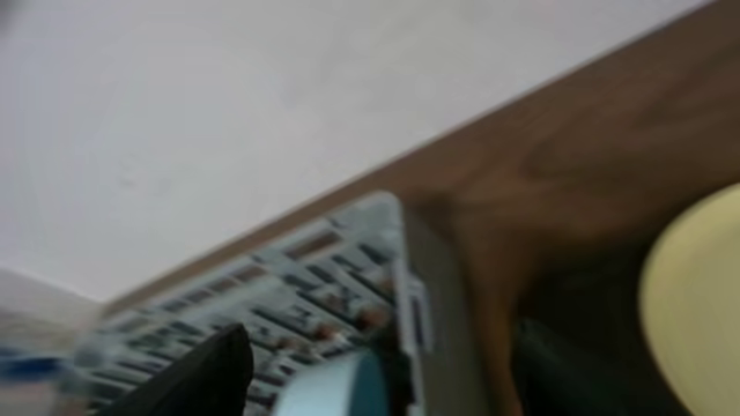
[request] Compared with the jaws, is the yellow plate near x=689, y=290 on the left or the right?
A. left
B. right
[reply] B. right
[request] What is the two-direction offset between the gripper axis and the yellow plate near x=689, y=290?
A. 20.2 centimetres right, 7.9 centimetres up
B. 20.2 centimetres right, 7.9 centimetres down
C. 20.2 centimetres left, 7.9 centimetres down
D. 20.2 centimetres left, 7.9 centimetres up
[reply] B. 20.2 centimetres right, 7.9 centimetres down
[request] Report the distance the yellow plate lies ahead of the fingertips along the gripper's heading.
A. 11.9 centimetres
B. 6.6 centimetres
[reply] A. 11.9 centimetres
